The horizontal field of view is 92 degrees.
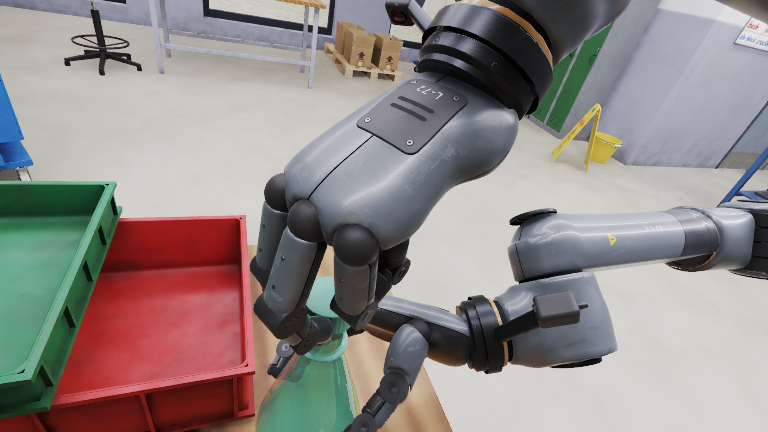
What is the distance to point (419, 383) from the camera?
1.869 ft

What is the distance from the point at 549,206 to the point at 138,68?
3.929m

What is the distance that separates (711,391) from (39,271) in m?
2.453

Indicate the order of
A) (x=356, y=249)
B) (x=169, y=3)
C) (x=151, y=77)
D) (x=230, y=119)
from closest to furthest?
1. (x=356, y=249)
2. (x=230, y=119)
3. (x=151, y=77)
4. (x=169, y=3)

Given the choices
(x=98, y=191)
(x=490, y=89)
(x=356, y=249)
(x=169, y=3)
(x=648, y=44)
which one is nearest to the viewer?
(x=356, y=249)

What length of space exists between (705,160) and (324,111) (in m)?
4.678

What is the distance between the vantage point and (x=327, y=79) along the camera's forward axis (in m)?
4.563

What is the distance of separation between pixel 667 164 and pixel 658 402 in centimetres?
379.5

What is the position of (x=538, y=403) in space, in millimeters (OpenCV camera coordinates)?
(625, 758, 1501)

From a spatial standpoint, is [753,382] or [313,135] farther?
[313,135]

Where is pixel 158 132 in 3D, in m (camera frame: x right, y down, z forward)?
(-1.623, -0.601, 2.672)

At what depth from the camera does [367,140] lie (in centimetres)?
15.5

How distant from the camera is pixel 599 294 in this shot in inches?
12.05

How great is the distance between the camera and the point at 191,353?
0.532 metres

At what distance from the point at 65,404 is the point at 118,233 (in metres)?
0.291

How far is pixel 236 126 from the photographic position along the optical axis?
3.003m

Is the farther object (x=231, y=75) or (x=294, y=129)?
(x=231, y=75)

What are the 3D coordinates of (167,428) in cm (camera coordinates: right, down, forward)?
(-25.6, 25.2, 44.0)

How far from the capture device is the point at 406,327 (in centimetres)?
29.9

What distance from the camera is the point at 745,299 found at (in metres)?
2.427

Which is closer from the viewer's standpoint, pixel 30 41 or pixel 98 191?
pixel 98 191

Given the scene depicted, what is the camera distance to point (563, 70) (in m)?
4.345

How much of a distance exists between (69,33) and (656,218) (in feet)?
18.274
